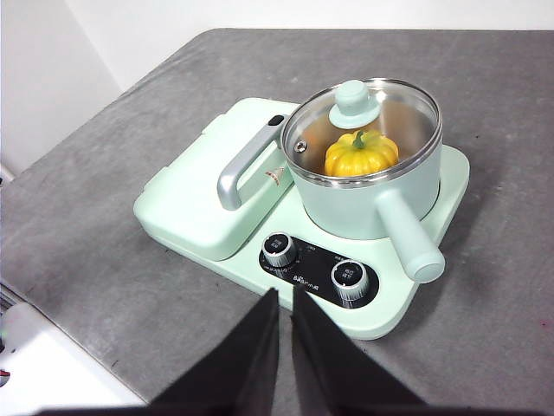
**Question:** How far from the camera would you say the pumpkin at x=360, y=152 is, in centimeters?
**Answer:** 41.9

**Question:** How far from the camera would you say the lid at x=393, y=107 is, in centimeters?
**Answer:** 41.7

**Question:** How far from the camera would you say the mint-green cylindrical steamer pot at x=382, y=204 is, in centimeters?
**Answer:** 36.0

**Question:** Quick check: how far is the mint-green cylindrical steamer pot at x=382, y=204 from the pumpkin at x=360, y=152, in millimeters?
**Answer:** 82

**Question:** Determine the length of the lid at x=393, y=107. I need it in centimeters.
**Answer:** 15.6

